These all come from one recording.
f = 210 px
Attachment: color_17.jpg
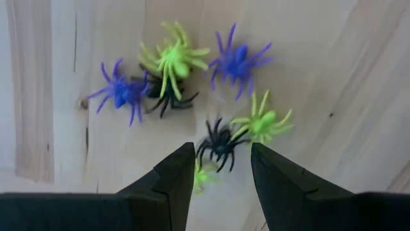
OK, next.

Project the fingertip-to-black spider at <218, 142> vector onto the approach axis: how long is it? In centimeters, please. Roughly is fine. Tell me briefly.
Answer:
1 centimeter in the pointing direction.
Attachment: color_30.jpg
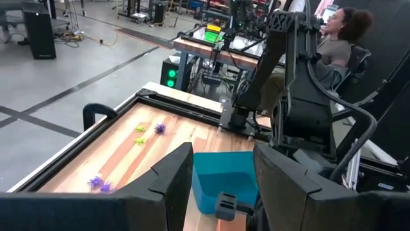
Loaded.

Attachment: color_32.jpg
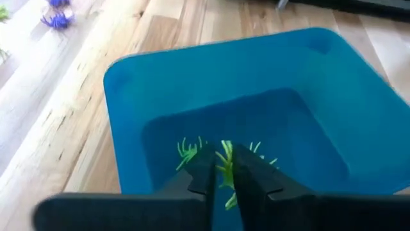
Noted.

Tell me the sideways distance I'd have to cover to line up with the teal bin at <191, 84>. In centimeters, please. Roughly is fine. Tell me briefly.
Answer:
Should be 2 centimeters left.
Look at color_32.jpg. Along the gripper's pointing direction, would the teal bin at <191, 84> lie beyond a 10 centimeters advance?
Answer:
no
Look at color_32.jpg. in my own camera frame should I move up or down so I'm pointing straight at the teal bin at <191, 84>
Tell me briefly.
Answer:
The answer is up.
